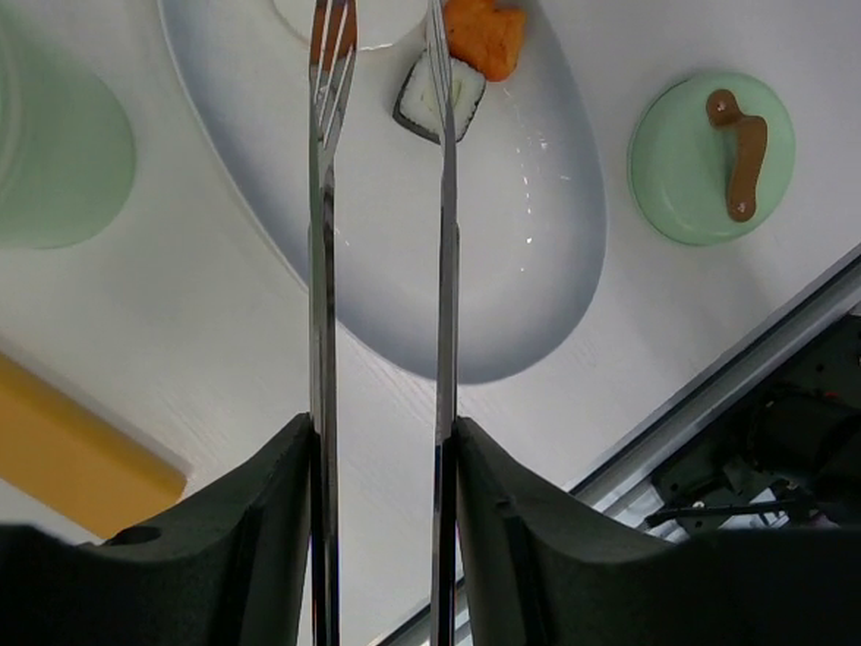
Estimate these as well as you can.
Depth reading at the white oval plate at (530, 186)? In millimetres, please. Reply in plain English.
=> The depth is 352 mm.
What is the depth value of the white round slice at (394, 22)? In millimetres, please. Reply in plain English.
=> The camera is 309 mm from the white round slice at (394, 22).
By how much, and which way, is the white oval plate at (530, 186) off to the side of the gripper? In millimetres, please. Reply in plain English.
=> Estimate: 85 mm right.
